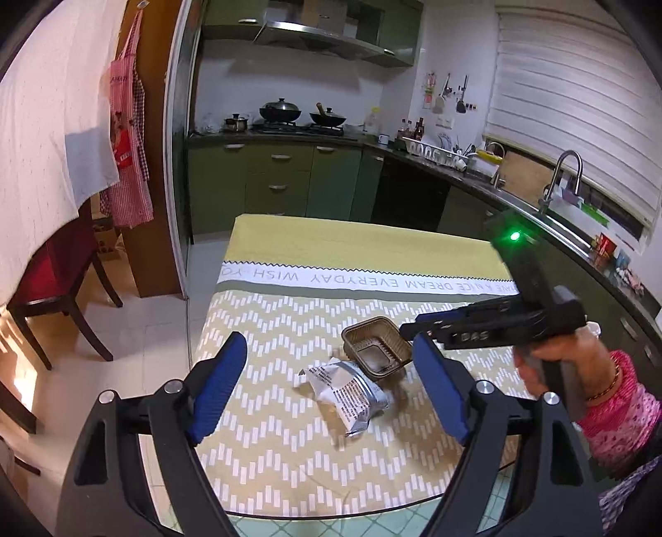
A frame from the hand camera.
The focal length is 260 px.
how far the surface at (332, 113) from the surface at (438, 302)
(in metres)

1.92

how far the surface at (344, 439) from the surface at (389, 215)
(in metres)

1.60

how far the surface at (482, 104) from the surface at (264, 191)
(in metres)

1.73

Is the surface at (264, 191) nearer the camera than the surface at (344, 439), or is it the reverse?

surface at (344, 439)

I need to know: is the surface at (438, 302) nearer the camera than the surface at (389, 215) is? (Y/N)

Y.

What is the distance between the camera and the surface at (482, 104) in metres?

1.30

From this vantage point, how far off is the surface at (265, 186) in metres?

1.65

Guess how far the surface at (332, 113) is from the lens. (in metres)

1.77

